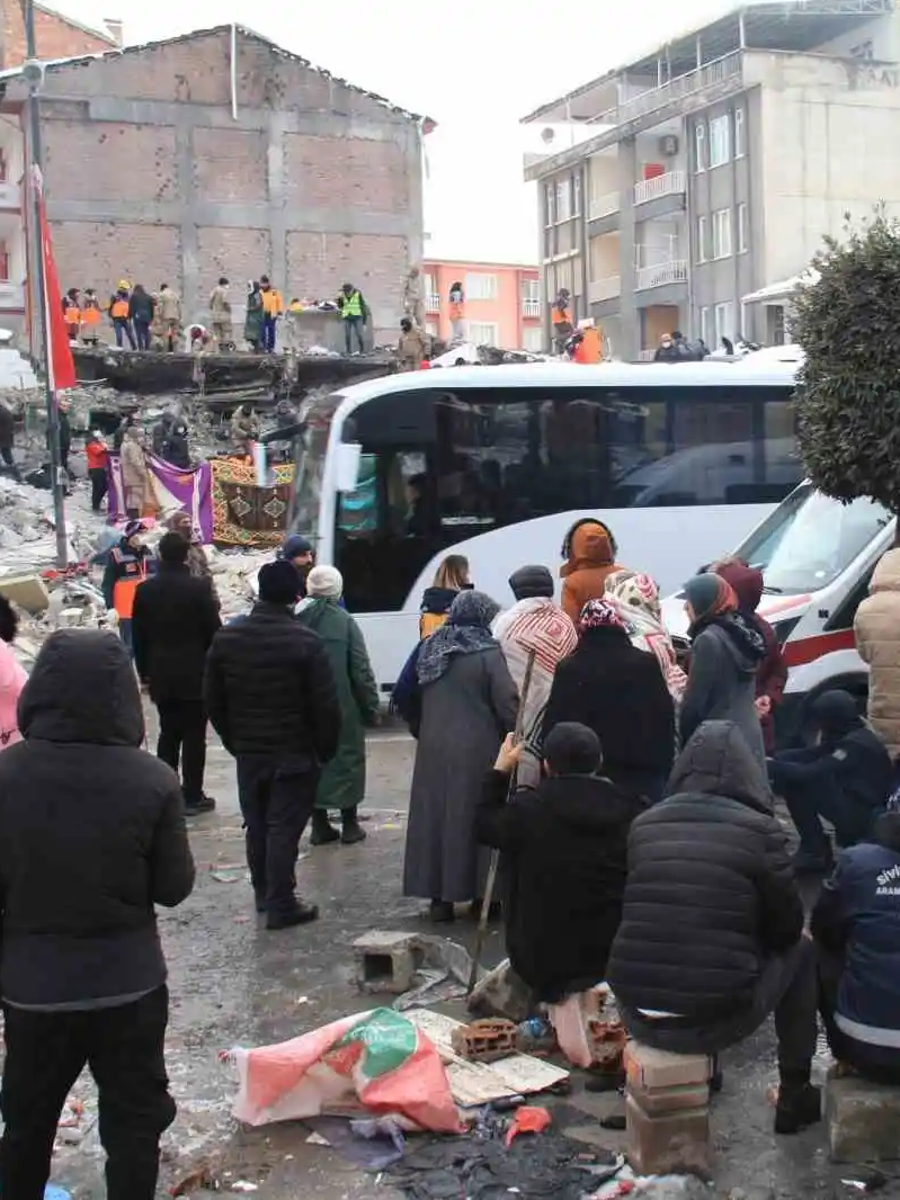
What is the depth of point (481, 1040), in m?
5.594
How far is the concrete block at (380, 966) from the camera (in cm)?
655.1
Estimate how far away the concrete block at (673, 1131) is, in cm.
467.2
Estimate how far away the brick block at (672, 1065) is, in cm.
468.4
